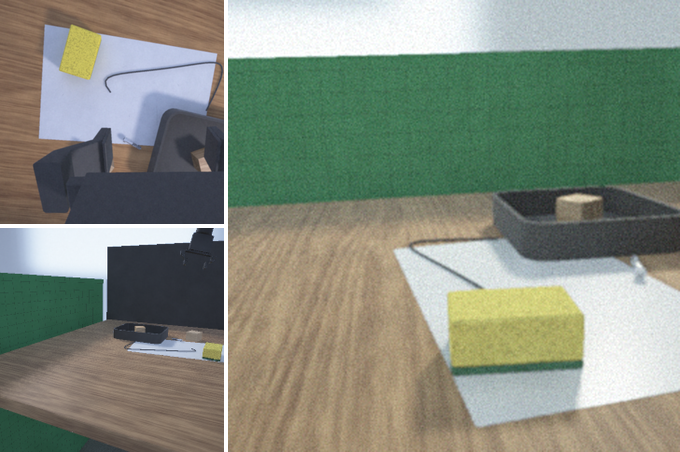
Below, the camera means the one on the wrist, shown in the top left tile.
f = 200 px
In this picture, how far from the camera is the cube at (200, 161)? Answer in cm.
About 41.7cm.
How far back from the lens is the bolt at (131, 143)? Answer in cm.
About 44.0cm.
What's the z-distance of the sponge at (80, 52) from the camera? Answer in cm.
About 37.7cm.
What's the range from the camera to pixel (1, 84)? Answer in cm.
About 42.1cm.
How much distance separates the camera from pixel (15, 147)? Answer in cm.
About 44.3cm.
